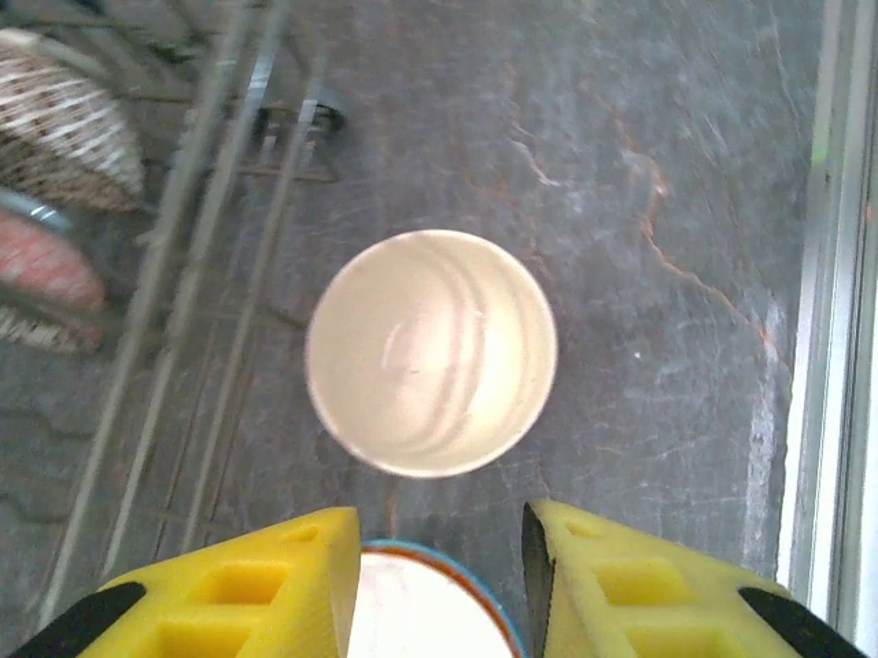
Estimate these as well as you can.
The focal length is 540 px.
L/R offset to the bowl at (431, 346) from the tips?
left 0.5 centimeters

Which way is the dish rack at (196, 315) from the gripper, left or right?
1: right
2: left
2

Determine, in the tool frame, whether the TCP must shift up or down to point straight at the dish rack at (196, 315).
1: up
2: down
2

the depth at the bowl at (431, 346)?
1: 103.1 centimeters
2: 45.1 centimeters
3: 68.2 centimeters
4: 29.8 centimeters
4

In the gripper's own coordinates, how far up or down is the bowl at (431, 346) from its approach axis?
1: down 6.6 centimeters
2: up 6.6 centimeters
1

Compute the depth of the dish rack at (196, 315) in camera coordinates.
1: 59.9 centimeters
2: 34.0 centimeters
2

